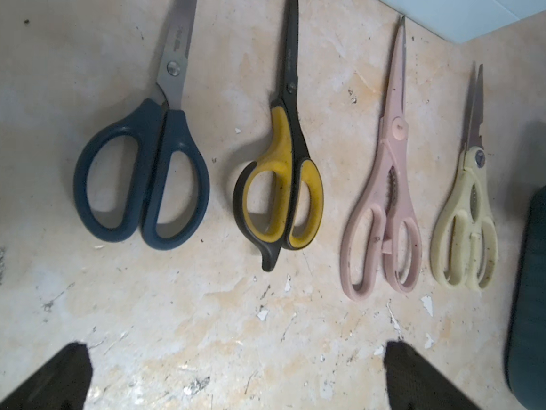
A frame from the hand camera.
Question: So is the scissors located at (158, 128) left of the fingers, or right of them?
Answer: left

Question: In the tool frame, where vertically is the scissors located at (158, 128) compared with the gripper's line of pointing (centimeters)?
Answer: up by 3.5

Question: Distance of the scissors located at (158, 128) from the lens (centimeters)? Leave out the unit.
Answer: 16.5

